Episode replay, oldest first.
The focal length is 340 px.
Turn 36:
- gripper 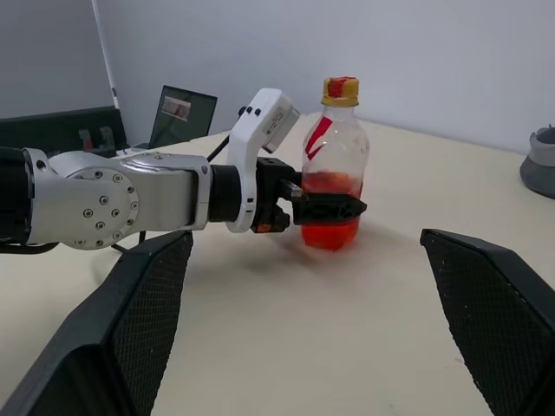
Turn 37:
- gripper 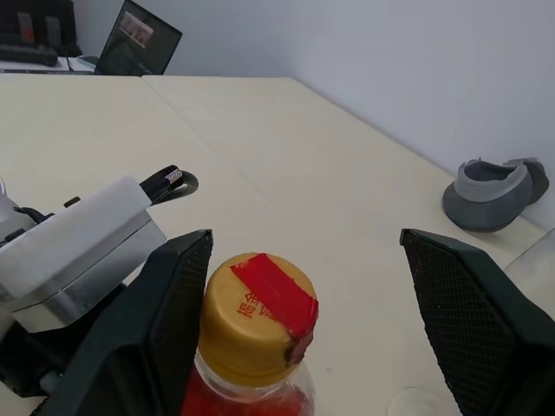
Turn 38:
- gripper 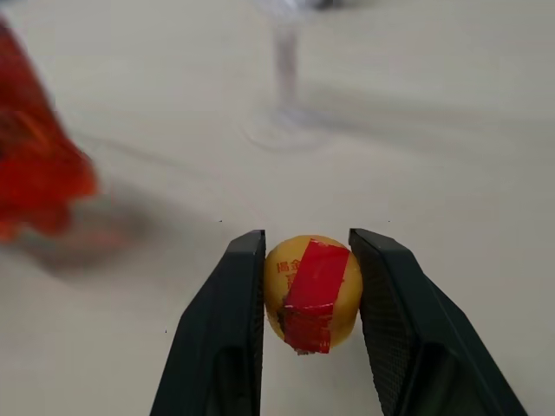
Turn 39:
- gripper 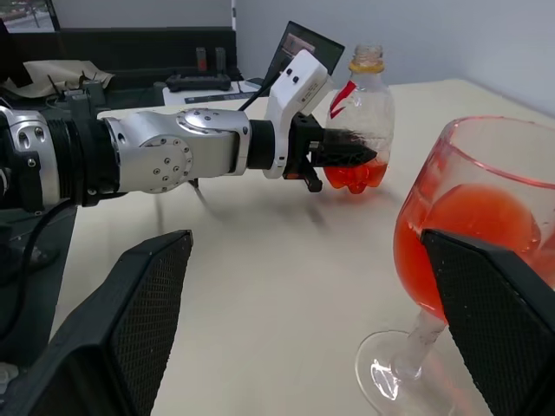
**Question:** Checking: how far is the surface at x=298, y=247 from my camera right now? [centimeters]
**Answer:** 33.0 centimeters.

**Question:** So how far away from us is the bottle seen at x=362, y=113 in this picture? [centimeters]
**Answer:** 35.9 centimeters.

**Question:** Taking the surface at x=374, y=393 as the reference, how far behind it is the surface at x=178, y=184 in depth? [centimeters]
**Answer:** 9.2 centimeters.

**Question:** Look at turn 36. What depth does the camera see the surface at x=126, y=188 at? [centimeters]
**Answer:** 22.9 centimeters.

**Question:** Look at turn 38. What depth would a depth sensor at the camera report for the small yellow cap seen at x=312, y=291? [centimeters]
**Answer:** 7.9 centimeters.

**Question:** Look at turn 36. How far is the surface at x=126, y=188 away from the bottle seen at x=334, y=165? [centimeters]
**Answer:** 16.7 centimeters.

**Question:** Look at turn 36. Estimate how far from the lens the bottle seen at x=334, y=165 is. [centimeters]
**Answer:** 29.6 centimeters.

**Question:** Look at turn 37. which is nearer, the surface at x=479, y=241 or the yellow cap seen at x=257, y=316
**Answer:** The yellow cap seen at x=257, y=316.

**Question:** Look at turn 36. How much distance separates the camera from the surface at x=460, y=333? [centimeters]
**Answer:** 8.3 centimeters.

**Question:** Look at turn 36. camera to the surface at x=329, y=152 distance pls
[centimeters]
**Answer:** 29.3 centimeters.

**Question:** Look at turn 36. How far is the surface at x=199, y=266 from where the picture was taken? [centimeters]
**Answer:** 33.0 centimeters.

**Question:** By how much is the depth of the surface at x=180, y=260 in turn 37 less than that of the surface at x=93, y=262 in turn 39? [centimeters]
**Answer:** 23.0 centimeters.

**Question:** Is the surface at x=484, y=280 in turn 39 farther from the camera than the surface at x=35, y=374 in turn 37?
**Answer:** No.

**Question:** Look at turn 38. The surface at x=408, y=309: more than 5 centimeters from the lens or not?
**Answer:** Yes.

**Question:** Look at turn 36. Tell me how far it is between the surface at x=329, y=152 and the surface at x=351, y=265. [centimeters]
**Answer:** 11.1 centimeters.

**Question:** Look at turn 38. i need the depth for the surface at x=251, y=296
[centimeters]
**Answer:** 6.7 centimeters.

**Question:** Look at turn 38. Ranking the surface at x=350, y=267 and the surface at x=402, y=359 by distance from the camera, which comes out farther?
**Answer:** The surface at x=350, y=267.

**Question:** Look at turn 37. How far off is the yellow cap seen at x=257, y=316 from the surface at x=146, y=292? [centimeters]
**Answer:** 2.9 centimeters.

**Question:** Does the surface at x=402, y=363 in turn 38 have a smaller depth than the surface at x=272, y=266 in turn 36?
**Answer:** Yes.

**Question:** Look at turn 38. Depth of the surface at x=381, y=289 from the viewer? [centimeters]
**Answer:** 7.2 centimeters.

